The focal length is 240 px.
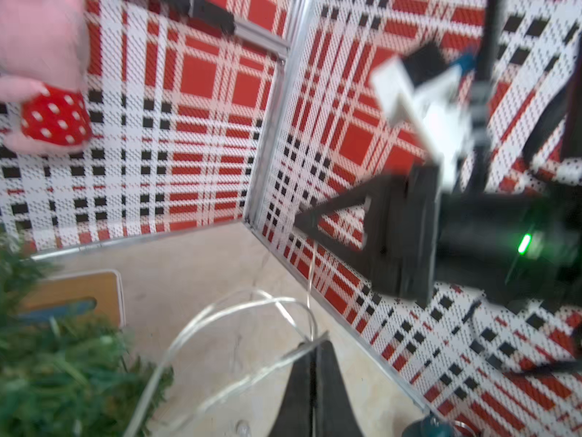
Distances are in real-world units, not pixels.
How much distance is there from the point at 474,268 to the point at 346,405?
0.10m

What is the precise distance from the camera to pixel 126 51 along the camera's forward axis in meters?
0.44

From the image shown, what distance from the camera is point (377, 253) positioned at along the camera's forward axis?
139 millimetres

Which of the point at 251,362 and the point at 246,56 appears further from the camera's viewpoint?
the point at 246,56

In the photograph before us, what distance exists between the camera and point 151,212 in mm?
635

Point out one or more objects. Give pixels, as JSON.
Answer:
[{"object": "string light", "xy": [224, 314]}]

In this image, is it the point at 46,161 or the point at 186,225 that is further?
the point at 186,225

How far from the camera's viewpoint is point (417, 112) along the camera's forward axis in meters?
0.14

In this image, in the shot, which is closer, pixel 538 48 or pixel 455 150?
pixel 455 150

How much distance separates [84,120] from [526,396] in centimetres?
80.7

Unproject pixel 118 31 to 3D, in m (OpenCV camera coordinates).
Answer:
(-0.273, -0.280, 0.417)

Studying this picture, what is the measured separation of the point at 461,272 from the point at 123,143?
0.60 m

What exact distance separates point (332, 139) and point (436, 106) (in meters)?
0.45

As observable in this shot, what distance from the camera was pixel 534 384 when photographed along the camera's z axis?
372 millimetres

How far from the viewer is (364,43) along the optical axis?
48.6 centimetres

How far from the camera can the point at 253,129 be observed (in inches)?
26.63

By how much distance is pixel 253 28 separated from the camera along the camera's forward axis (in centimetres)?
50.3

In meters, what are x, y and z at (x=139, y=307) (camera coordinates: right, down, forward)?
(-0.262, 0.147, 0.460)
